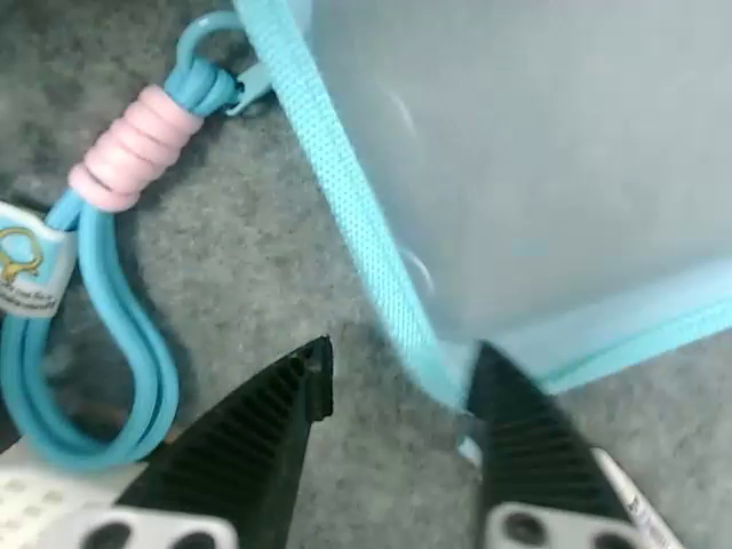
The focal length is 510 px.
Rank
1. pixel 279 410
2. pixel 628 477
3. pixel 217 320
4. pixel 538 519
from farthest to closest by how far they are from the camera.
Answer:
pixel 628 477 → pixel 217 320 → pixel 279 410 → pixel 538 519

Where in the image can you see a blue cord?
[197,81]

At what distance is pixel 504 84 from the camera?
131 mm

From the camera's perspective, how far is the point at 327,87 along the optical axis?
128 millimetres

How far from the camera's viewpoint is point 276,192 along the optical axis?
0.454 ft

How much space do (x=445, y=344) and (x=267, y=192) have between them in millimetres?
70

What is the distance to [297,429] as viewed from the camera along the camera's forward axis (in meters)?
0.105

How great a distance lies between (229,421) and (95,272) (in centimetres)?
6.7

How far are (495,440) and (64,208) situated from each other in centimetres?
11.7

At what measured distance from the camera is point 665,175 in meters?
0.142

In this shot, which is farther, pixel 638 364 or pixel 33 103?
pixel 638 364

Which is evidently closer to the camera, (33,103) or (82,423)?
(33,103)

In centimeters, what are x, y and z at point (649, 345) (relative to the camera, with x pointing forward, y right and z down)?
(15.8, 8.3, 2.2)

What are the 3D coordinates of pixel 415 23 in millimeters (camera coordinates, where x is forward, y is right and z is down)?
(124, 9, -60)

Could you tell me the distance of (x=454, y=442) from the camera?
17.4cm

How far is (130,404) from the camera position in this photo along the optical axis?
0.161m

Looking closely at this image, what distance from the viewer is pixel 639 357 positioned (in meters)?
0.158

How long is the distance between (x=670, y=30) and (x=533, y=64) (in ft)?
0.114
